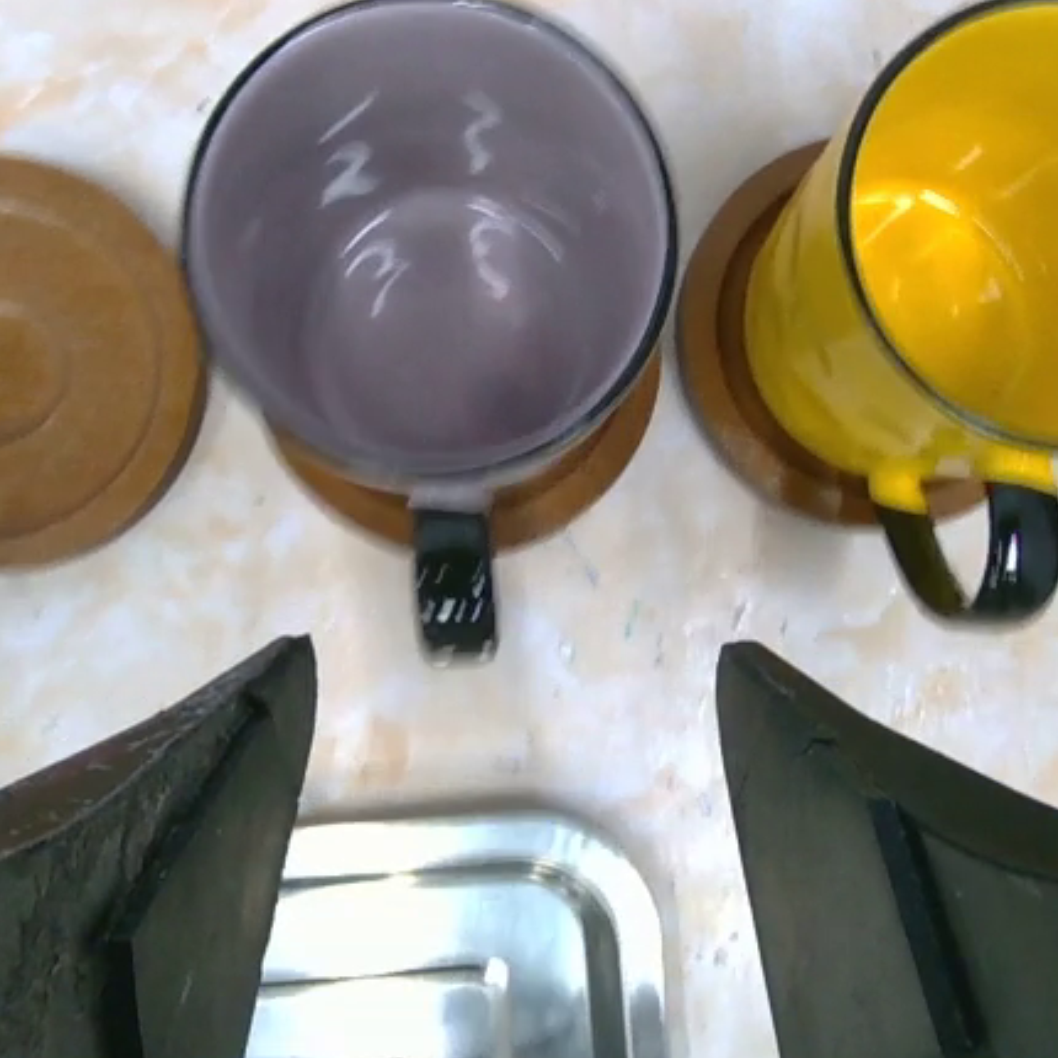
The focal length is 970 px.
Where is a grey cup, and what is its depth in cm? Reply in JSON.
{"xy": [434, 227], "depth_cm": 24.8}
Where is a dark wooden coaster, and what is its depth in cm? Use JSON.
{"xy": [554, 498], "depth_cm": 25.4}
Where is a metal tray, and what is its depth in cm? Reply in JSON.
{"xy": [461, 965], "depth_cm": 25.7}
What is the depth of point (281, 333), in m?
0.209
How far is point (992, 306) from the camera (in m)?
0.255
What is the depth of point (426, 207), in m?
0.244
